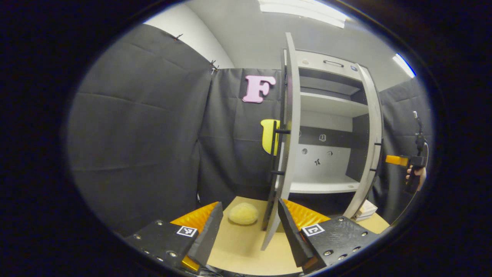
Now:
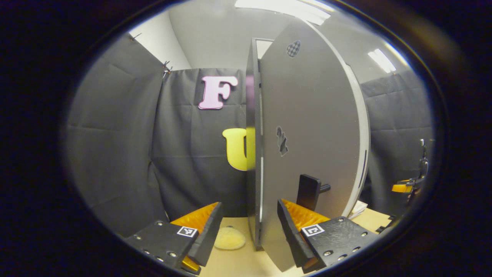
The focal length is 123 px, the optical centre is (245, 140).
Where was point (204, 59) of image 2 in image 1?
[246, 60]
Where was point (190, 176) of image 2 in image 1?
[228, 154]
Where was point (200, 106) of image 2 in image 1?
[244, 99]
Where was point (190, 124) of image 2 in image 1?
[234, 113]
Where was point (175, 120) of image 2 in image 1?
[222, 108]
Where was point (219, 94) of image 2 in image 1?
[260, 90]
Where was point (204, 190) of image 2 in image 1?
[237, 168]
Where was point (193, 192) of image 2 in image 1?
[226, 169]
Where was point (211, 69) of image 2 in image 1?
[253, 70]
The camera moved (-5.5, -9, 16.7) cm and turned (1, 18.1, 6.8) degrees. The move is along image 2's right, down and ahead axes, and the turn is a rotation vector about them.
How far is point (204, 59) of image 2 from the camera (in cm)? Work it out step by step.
In image 1: (246, 60)
Lens distortion: too large to triangulate
Estimated depth ≈ 185.8 cm
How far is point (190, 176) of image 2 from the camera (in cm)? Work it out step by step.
In image 1: (228, 154)
Lens distortion: too large to triangulate
Estimated depth ≈ 72.5 cm
